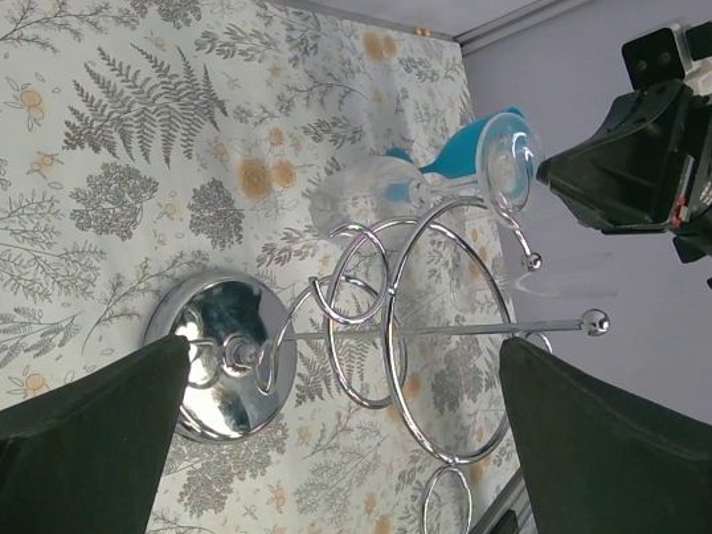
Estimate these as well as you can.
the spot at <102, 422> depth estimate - 9.8 centimetres
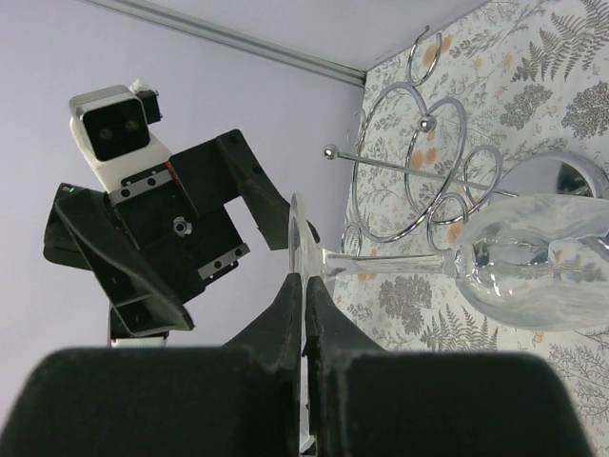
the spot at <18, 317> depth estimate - 75.6 centimetres
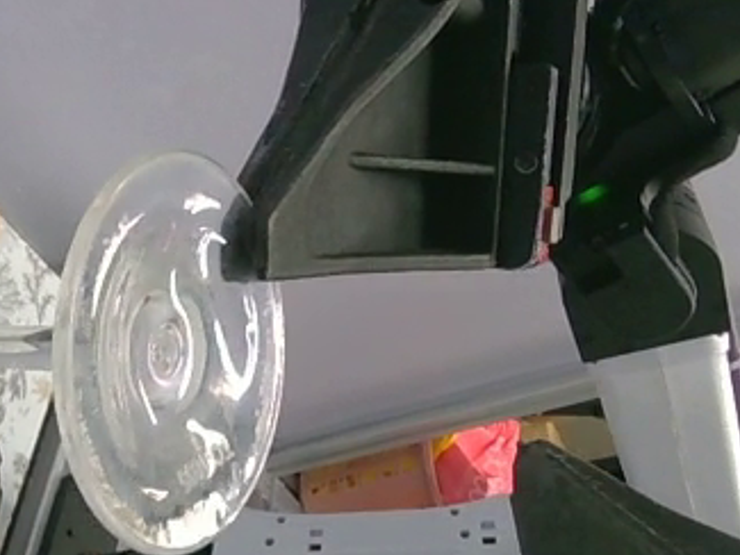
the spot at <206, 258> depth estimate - 15.7 centimetres
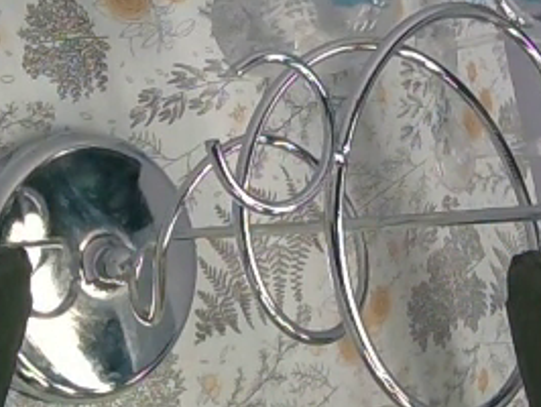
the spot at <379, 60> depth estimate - 24.6 centimetres
